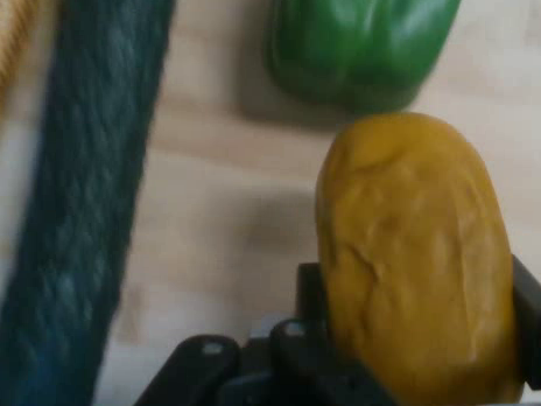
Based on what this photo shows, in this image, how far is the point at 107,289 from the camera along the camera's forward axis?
243mm

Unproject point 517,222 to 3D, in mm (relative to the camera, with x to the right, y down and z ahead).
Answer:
(100, 8, 286)

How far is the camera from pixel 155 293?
0.268 m

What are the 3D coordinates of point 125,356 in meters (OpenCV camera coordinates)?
(-0.053, 0.056, 0.262)

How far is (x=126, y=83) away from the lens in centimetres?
25.1

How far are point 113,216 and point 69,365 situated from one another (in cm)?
5.1

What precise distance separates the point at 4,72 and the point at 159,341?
0.359ft

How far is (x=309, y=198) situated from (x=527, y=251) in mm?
90

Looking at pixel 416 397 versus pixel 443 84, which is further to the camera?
pixel 443 84

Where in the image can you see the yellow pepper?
[415, 249]

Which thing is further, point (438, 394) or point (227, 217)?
point (227, 217)

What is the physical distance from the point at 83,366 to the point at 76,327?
0.53 inches

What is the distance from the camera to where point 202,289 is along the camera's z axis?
270 mm

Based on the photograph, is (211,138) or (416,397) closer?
(416,397)

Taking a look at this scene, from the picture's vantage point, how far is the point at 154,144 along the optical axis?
28.1 cm

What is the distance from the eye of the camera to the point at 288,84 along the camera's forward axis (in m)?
0.269

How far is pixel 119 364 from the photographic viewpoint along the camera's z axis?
261 mm

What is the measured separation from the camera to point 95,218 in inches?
9.52
